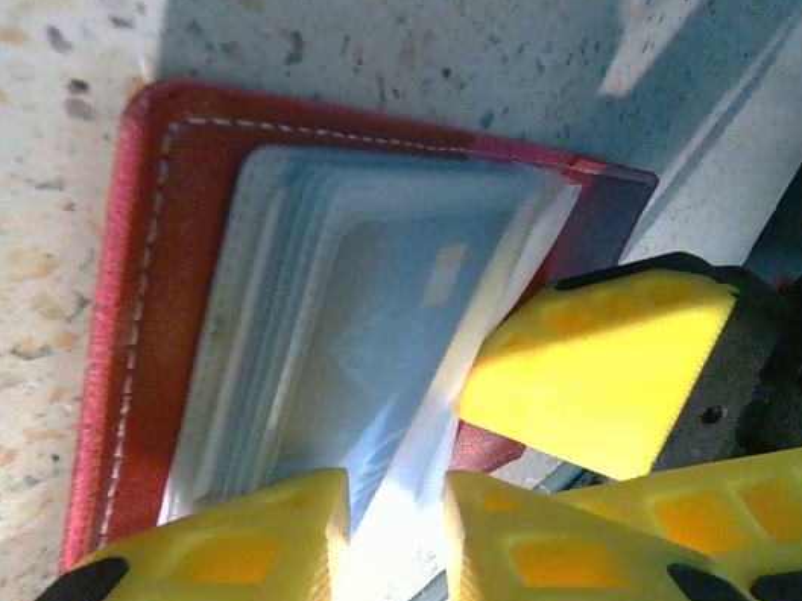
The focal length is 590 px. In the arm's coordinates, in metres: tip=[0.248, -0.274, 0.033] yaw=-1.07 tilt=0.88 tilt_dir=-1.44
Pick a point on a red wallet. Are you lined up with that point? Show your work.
Red wallet: at (186, 138)
Where the gripper would land if lowered straight down: (340, 453)
Error right in the picture ≈ -0.008 m
Error up in the picture ≈ 0.060 m
Picture right, in the arm's axes = (cos(yaw), sin(yaw)) = (cos(-1.07), sin(-1.07)) = (0.480, -0.877)
Picture up, in the arm's axes = (-sin(yaw), cos(yaw)) = (0.877, 0.480)
Move = error right × picture right + error up × picture up = -0.008 × (0.480, -0.877) + 0.060 × (0.877, 0.480) = (0.049, 0.036) m
Target = tip + move = (0.248, -0.274) + (0.049, 0.036) = (0.297, -0.238) m
Length of the move = √(0.049² + 0.036²) = 0.061 m
Lined up (within 0.02 m)? 0.061 ≥ 0.02, so no
